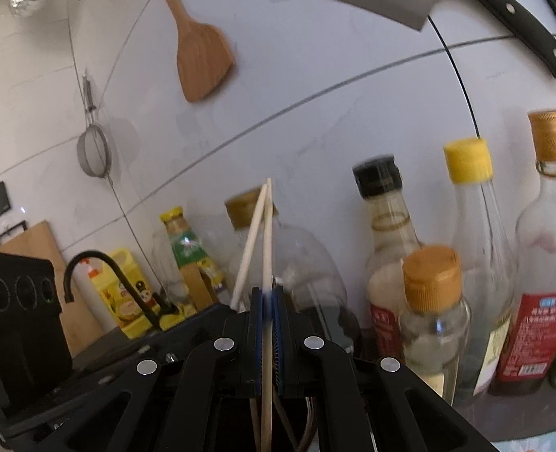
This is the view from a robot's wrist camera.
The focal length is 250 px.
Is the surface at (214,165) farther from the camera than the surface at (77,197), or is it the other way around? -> the surface at (77,197)
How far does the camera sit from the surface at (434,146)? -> approximately 16.0 cm
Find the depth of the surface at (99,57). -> approximately 38.4 cm
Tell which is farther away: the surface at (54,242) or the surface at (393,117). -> the surface at (54,242)
